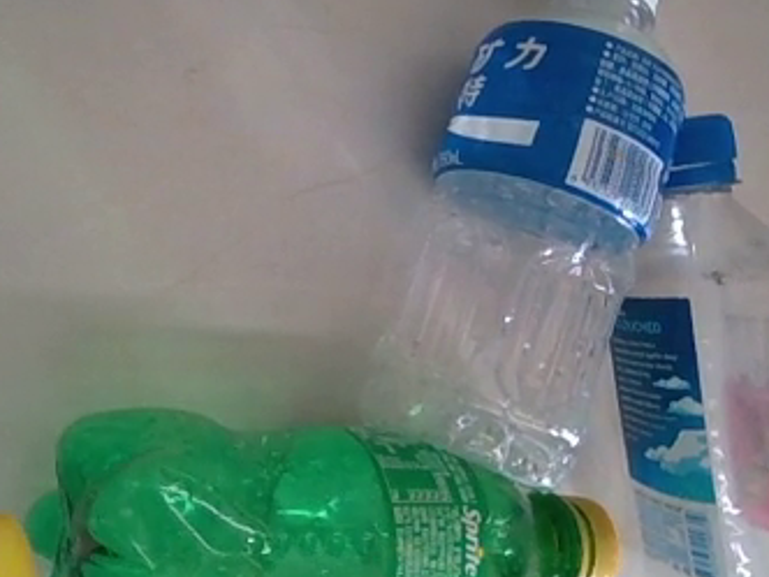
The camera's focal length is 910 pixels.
Q: Should the operator aim the camera further right or left to push the yellow cap located at (601, 534) out of the frame sooner?
A: left
Q: Which way should the gripper drift, right or left, to bump into the yellow cap located at (601, 534)?
A: right
Q: If two balls were rolled at equal speed straight from the camera, one to the green bottle located at (302, 552) and one to the blue cap located at (702, 163), which object would be hit later, the green bottle located at (302, 552) or the blue cap located at (702, 163)?
A: the blue cap
Q: Does `assert z(the green bottle located at (302, 552)) <= z(the blue cap located at (702, 163))` pass, with z the distance along the camera's optical axis?
A: yes
Q: A bar sliding in from the right side of the image would reach which one last, the blue cap located at (702, 163) or the green bottle located at (302, 552)?
A: the green bottle
